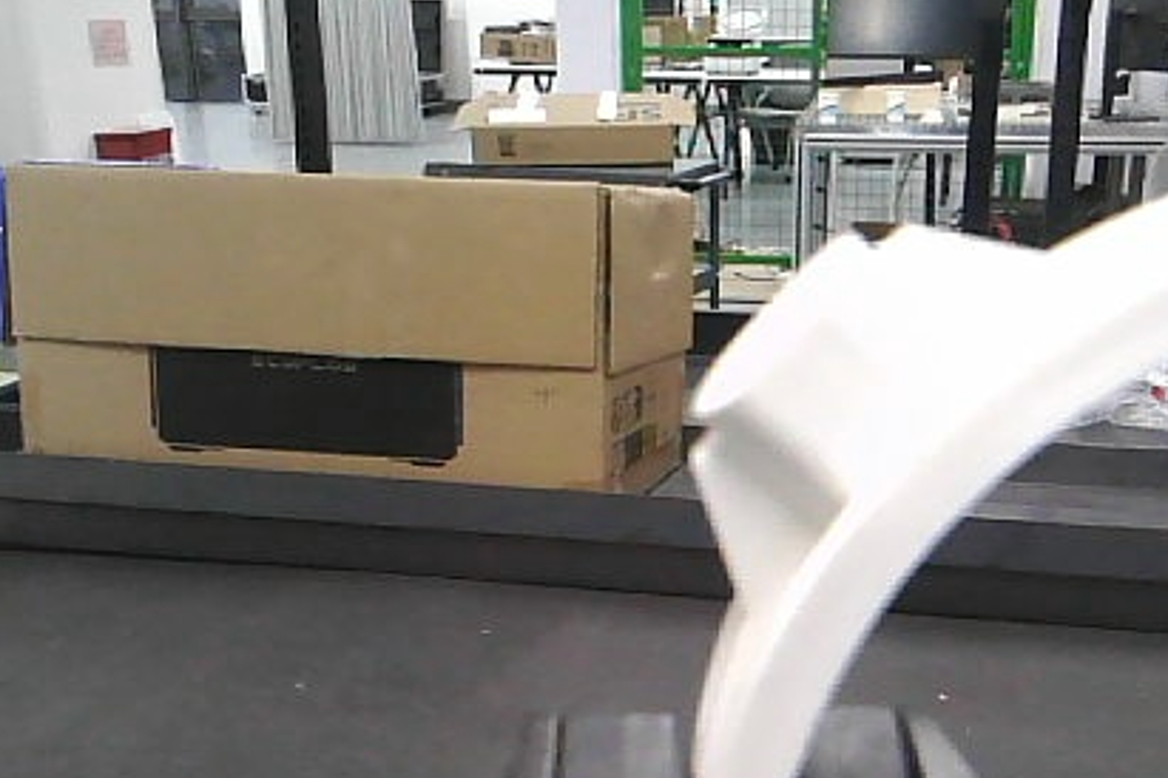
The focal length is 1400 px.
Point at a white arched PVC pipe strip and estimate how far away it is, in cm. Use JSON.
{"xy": [919, 362], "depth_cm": 8.3}
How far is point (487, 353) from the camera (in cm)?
103.1
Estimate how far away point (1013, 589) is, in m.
0.977
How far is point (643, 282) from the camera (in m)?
1.098
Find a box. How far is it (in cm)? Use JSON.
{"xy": [314, 322], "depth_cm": 105.4}
